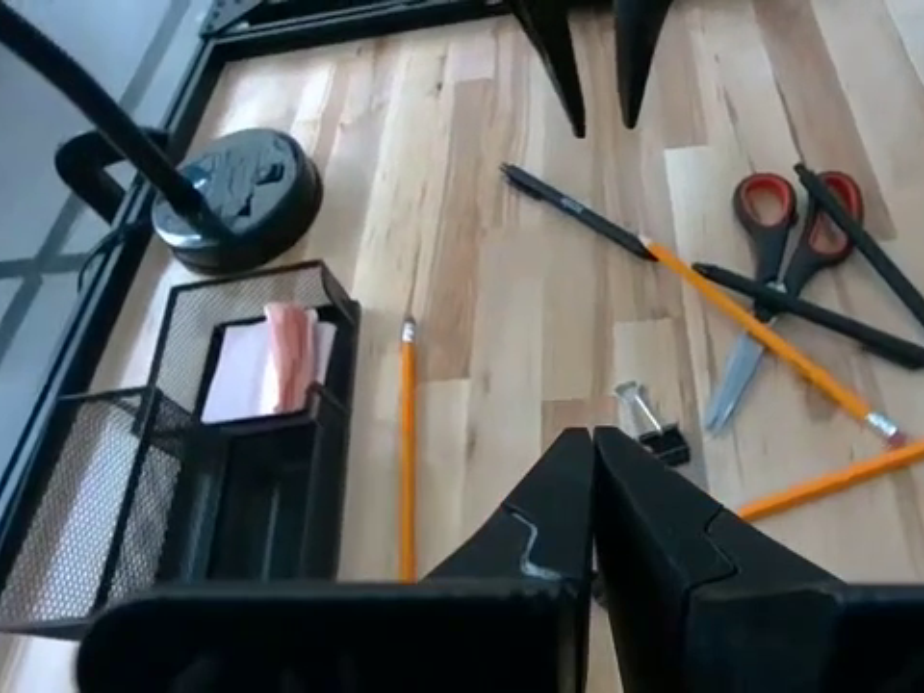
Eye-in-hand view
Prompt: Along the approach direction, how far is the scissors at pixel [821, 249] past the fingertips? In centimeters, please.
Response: About 28.1 centimeters.

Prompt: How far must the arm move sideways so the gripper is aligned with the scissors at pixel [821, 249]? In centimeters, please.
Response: 15.7 centimeters to the right.

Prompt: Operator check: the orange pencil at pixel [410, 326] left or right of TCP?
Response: Left.

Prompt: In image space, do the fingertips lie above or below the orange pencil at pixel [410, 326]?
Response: Below.

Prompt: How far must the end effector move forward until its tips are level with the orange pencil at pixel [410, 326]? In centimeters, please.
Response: About 28.9 centimeters.

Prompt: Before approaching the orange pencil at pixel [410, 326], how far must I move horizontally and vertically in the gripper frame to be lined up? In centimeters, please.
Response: 9.8 centimeters to the left, 6.7 centimeters down.

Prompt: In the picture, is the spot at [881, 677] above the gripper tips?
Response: No.

